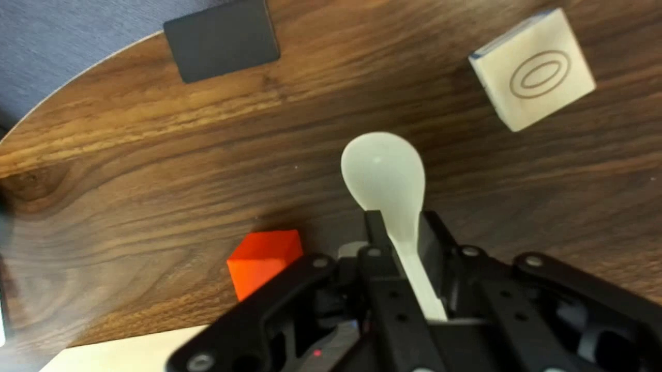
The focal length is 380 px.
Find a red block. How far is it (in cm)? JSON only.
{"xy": [264, 259], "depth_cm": 17.4}
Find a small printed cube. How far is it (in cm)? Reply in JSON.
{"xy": [532, 70], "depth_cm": 13.6}
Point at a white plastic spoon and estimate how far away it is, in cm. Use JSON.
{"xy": [382, 165], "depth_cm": 17.7}
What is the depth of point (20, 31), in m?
0.808
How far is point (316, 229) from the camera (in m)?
0.198
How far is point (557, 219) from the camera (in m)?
0.176
